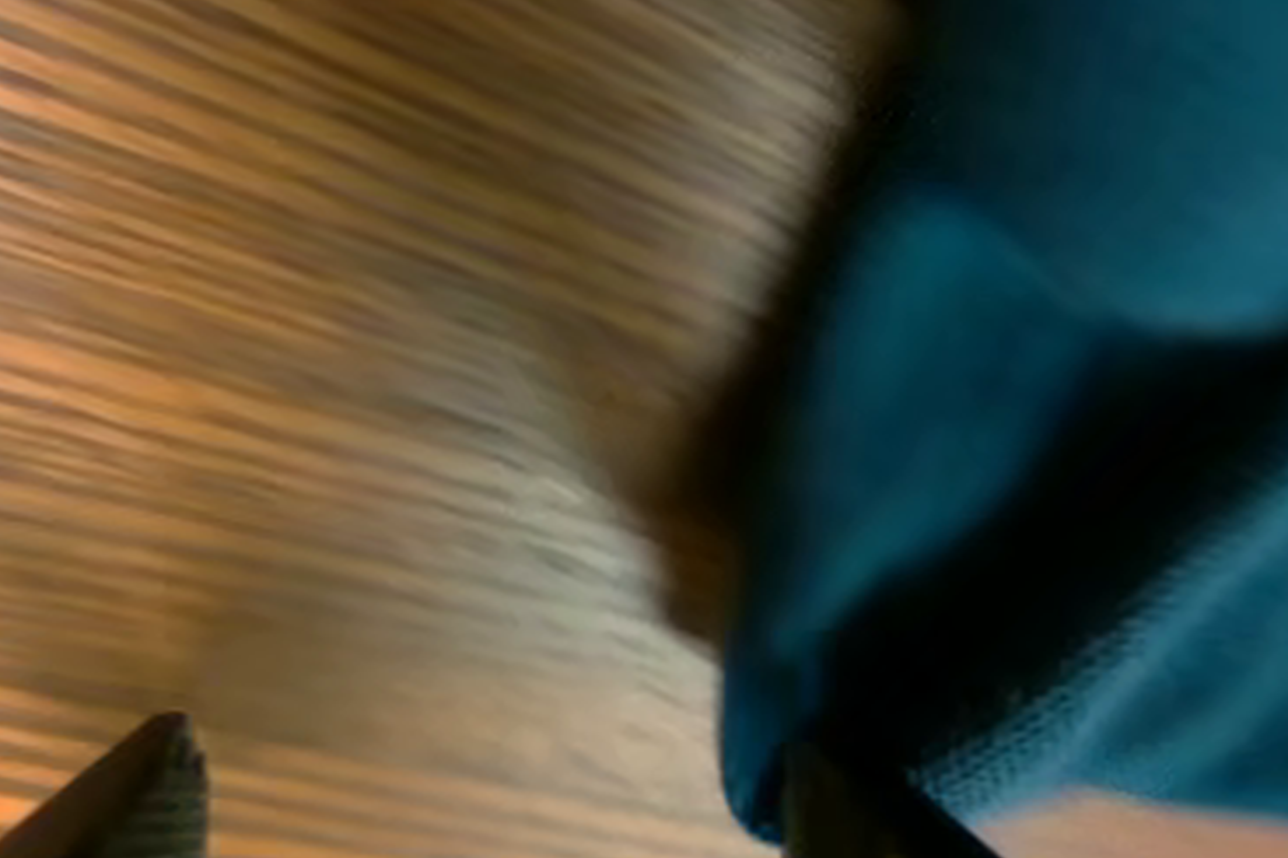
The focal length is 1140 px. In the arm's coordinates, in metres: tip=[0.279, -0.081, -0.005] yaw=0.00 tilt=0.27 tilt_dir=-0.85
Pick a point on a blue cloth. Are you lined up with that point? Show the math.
Blue cloth: at (1188, 499)
Where the gripper would land: (474, 682)
Error right in the image ≈ 0.057 m
Error up in the image ≈ 0.021 m
Image right, in the arm's axes = (cos(yaw), sin(yaw)) = (cos(0.00), sin(0.00)) = (1.000, 0.000)
Image up, in the arm's axes = (-sin(yaw), cos(yaw)) = (0.000, 1.000)
Move = error right × image right + error up × image up = 0.057 × (1.000, 0.000) + 0.021 × (0.000, 1.000) = (0.057, 0.021) m
Target = tip + move = (0.279, -0.081) + (0.057, 0.021) = (0.336, -0.060) m
Length of the move = √(0.057² + 0.021²) = 0.061 m
Lined up (within 0.02 m)? 0.061 ≥ 0.02, so no
